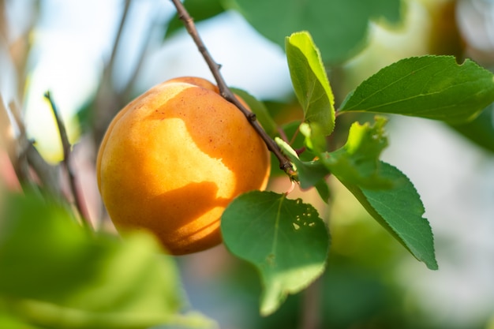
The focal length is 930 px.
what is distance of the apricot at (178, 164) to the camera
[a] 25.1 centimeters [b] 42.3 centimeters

[a]

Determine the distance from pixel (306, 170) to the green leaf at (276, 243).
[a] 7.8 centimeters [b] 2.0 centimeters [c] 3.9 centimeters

[b]

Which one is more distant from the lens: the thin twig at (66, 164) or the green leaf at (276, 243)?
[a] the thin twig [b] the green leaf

[a]

